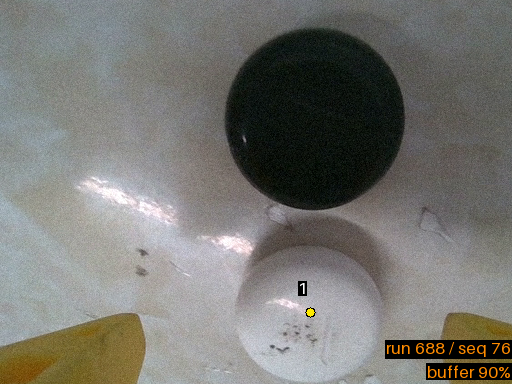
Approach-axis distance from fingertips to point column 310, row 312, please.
Estimated 17 mm.
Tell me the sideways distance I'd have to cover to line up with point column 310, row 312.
Estimate: 5 mm to the right.
